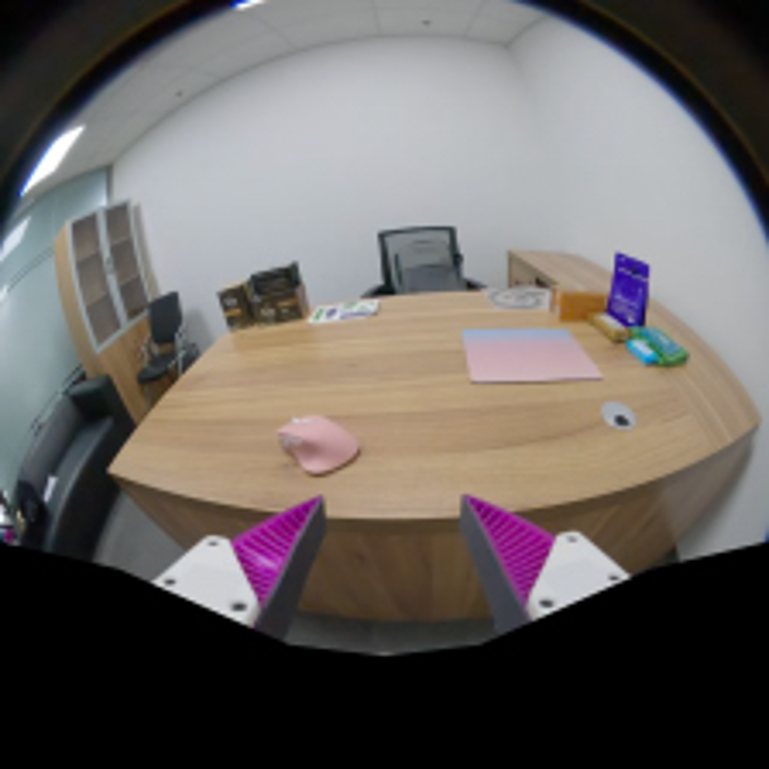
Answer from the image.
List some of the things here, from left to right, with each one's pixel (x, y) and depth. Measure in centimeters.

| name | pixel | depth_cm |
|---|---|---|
| black chair | [166, 351] | 227.1 |
| black box | [235, 300] | 85.6 |
| black box | [272, 296] | 83.3 |
| pink computer mouse | [317, 444] | 38.3 |
| black chair | [413, 259] | 143.1 |
| pink and blue mat | [492, 355] | 55.2 |
| wooden cabinet | [557, 272] | 104.7 |
| orange box | [568, 303] | 62.6 |

